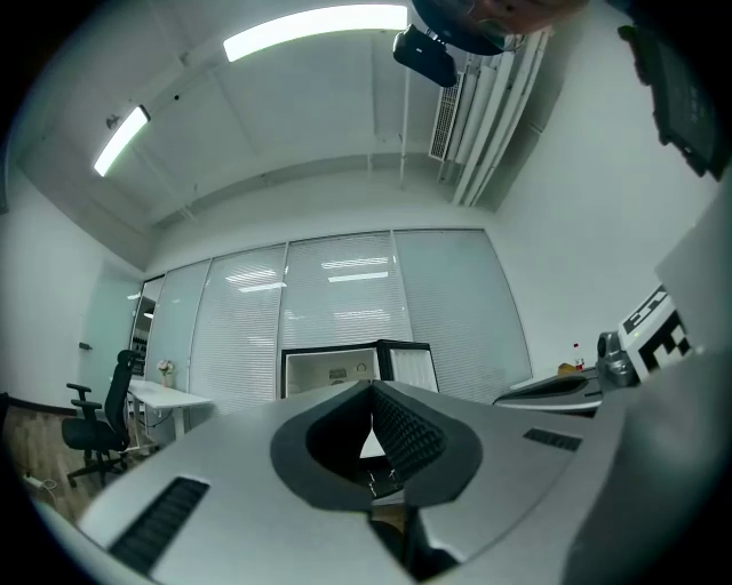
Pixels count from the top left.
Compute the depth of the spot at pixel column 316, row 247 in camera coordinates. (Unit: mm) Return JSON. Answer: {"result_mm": 1700}
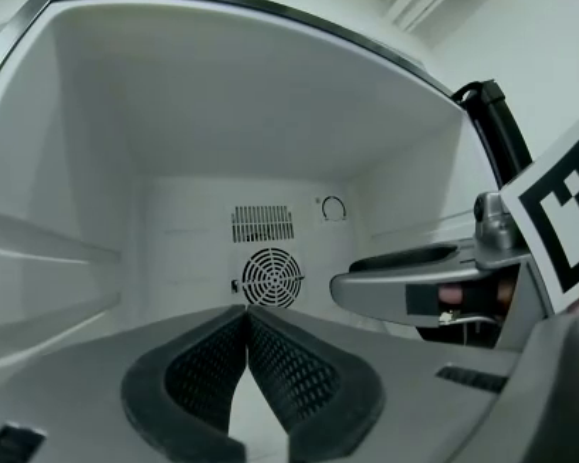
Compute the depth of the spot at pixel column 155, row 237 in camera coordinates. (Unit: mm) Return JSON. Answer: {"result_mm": 223}
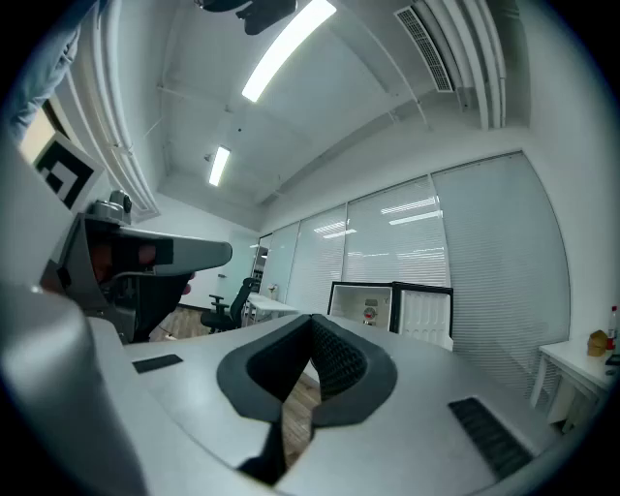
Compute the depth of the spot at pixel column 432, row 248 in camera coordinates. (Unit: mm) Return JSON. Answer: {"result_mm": 1099}
